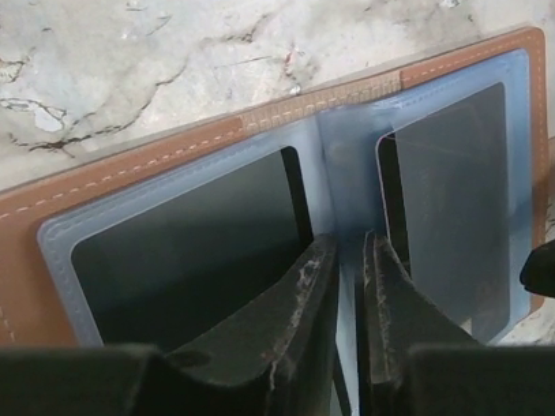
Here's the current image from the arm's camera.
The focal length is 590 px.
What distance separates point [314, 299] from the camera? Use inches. Along the camera's viewing axis, point [314, 299] is 4 in out.
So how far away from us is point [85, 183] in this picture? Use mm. Point [85, 183] lies at roughly 122 mm from the camera.
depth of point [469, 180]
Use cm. The range from the camera to point [469, 180] is 16 cm.
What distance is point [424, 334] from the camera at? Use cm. From where the picture was taken, point [424, 334] is about 8 cm away.
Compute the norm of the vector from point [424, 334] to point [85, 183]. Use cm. In the real scene, point [424, 334] and point [85, 183] are separated by 7 cm, point to point.
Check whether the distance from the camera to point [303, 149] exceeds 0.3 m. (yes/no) no
